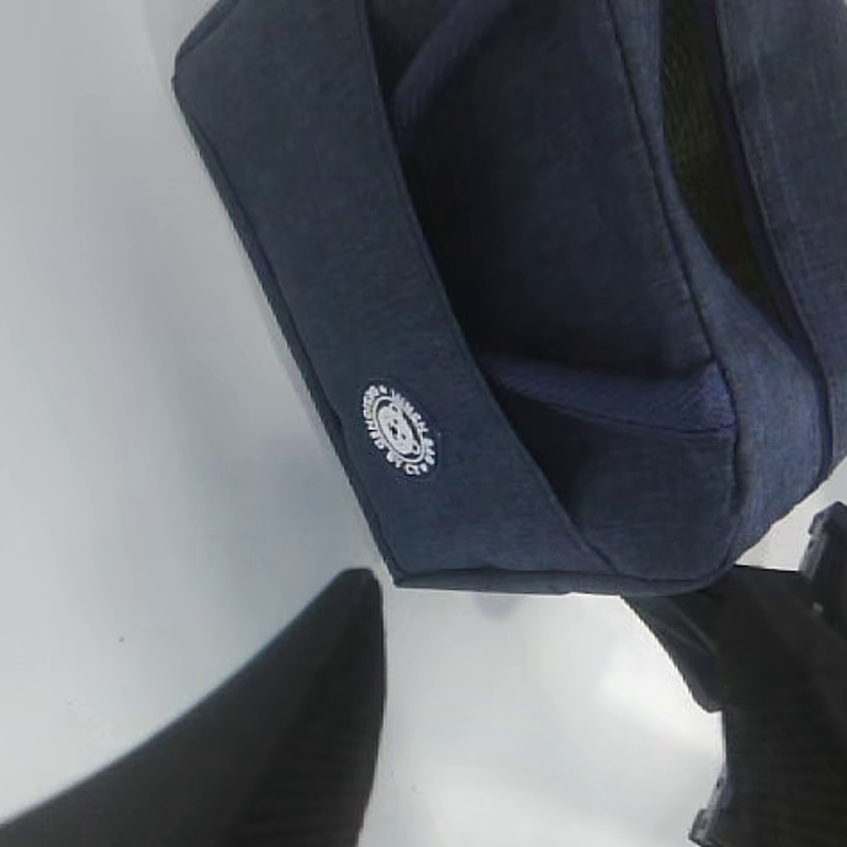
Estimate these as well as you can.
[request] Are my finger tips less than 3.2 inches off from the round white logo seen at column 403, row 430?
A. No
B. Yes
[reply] A
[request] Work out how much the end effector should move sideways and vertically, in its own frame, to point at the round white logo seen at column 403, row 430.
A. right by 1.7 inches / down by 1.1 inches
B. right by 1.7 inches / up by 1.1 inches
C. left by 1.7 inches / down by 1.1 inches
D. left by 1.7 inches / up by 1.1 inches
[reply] C
